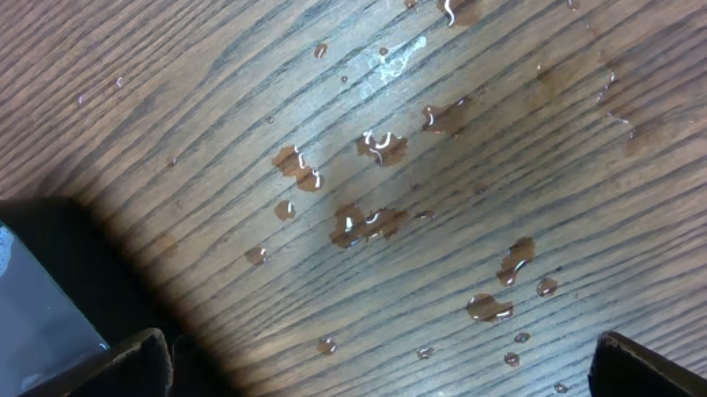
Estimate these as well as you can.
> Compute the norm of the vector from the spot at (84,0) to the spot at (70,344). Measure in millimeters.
166 millimeters
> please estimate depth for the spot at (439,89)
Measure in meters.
0.175 meters
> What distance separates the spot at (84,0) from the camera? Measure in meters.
0.190 meters
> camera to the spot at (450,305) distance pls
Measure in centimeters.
19.7 centimeters
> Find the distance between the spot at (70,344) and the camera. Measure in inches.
9.1 inches
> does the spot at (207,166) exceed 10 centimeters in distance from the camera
Yes
